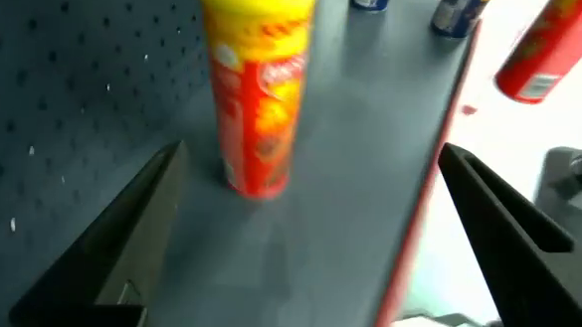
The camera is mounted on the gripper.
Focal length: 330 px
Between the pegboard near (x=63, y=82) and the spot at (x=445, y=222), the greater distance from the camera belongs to the spot at (x=445, y=222).
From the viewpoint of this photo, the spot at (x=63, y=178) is 288 millimetres away.
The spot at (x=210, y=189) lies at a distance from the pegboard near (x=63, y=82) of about 154 millimetres.
